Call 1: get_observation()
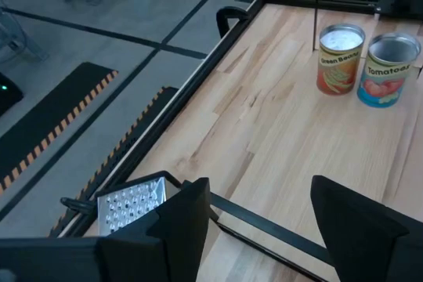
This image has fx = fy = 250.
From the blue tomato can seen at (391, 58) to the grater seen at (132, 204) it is 44.0 cm.
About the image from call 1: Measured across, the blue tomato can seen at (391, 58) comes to 6.3 cm.
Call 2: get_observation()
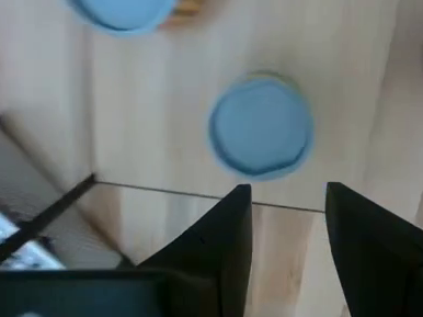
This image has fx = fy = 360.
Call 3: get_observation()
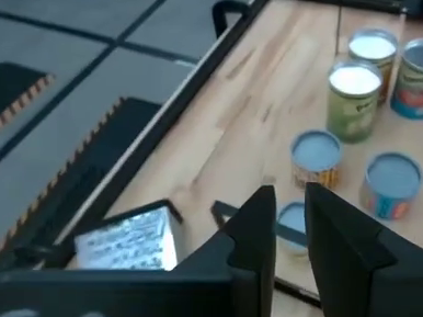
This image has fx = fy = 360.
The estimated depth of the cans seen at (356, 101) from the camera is 44.3 cm.
